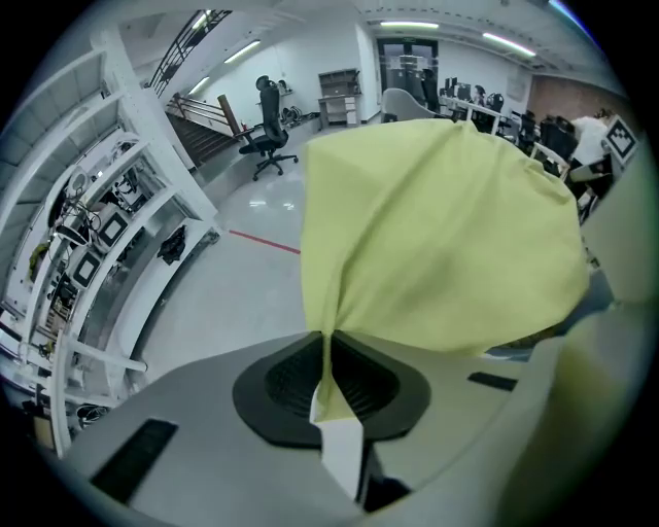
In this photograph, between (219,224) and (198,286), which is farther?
(219,224)

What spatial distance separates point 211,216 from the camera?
1.533 metres

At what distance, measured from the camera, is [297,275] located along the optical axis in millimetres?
938

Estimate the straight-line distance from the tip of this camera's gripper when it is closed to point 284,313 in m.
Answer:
0.780

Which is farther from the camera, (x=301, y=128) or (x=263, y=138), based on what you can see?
(x=301, y=128)

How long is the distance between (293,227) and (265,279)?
45.9cm

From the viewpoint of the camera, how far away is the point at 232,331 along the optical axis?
783 mm

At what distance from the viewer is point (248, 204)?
153.8 centimetres

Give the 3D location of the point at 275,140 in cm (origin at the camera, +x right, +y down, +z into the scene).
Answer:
(-58.6, -137.1, 150.0)

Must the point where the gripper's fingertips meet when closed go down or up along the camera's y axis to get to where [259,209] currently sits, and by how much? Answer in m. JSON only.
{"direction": "up", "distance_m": 0.537}

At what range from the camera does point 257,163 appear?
2030mm

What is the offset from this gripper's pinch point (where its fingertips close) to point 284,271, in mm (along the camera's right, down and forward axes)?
(-271, 28, 858)

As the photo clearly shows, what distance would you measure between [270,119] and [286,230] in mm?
1388

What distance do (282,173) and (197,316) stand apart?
70.88 inches

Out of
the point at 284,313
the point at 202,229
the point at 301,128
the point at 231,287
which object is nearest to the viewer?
the point at 284,313

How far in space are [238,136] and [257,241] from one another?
1358 millimetres

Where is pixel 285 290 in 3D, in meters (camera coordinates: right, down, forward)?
(-0.237, 0.190, 0.888)

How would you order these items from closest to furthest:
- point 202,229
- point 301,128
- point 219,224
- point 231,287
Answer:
1. point 231,287
2. point 202,229
3. point 219,224
4. point 301,128

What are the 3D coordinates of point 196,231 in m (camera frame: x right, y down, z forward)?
(-1.161, -0.245, 1.141)

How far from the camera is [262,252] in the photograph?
1093 mm

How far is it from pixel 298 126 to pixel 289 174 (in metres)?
1.773

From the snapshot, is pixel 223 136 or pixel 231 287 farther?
pixel 223 136

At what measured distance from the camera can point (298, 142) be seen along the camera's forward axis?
260.1 centimetres

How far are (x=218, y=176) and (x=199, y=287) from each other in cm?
144.5

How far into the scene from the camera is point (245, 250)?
3.723 ft

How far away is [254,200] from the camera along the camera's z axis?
5.109ft
